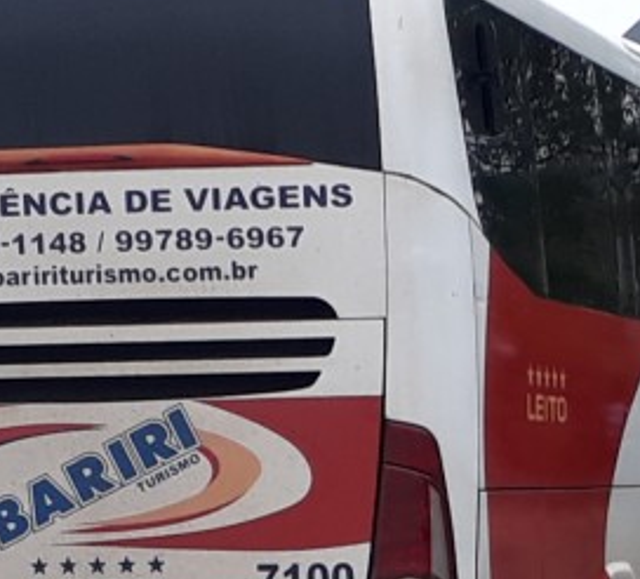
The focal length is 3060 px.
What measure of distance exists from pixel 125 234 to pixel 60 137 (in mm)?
423

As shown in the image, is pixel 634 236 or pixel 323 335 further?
pixel 634 236

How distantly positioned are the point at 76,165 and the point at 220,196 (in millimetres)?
522

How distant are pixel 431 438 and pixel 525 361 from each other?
0.89 metres

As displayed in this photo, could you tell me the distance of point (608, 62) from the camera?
1327 centimetres

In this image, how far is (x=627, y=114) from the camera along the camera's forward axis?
44.0ft

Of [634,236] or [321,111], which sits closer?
[321,111]

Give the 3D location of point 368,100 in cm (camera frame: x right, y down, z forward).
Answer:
(17, -65, 1061)

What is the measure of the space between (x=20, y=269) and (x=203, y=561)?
1212 mm

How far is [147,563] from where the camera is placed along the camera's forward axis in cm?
1062

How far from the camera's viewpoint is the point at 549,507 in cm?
1157

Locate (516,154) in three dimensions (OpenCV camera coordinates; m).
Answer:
(0.74, -0.51, 11.54)

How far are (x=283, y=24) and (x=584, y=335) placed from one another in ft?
7.07

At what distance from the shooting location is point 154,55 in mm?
10784

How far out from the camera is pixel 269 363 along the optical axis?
10599mm

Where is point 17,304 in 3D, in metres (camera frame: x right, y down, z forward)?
(-1.06, 0.05, 10.76)

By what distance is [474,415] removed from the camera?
423 inches

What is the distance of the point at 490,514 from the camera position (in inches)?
429

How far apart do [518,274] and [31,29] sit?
6.63ft

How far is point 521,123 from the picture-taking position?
11.7 metres
